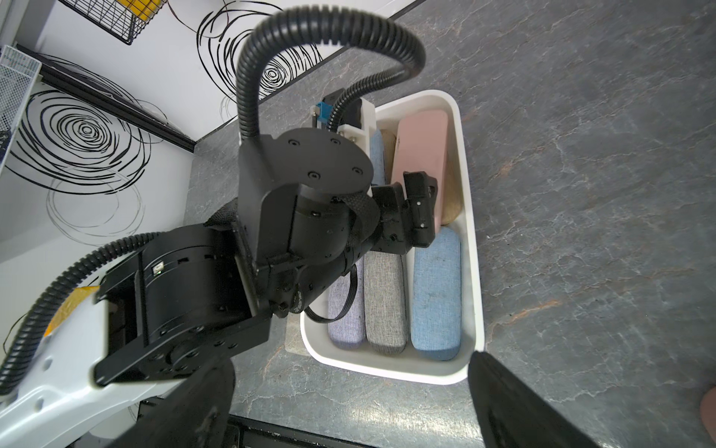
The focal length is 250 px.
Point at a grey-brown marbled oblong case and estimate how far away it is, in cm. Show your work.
Pixel: (384, 288)
Endpoints: (364, 304), (405, 300)
Size in pixels = √((405 − 364)² + (304 − 300)²) = 41 px
Actual size ≈ 5.9 cm
Depth = focal length × actual size ÷ size in pixels = 250 × 5.9 ÷ 41 = 36.0 cm
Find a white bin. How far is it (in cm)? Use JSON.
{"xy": [406, 366], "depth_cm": 30.7}
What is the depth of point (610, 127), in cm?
30.0
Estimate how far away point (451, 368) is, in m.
0.28
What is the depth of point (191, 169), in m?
0.90
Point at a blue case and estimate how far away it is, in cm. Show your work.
Pixel: (436, 305)
Endpoints: (413, 293), (461, 293)
Size in pixels = 461 − 413 = 48 px
Actual size ≈ 6.0 cm
Depth = focal length × actual size ÷ size in pixels = 250 × 6.0 ÷ 48 = 31.2 cm
